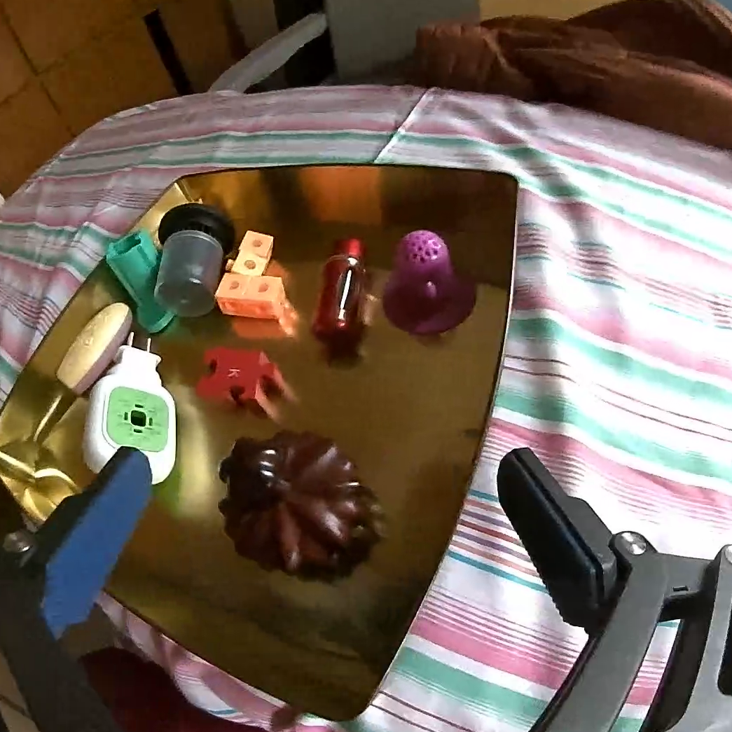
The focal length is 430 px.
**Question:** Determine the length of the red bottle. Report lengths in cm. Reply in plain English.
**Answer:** The overall length of the red bottle works out to 7.3 cm.

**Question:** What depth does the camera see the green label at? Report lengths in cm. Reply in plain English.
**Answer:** From where the picture was taken, the green label is about 21.0 cm away.

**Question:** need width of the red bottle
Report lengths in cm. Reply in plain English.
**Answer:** To grasp the red bottle, the gripper must open about 2.6 cm.

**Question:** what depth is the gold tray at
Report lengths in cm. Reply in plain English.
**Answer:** Looking through the camera, the gold tray is about 21.6 cm away.

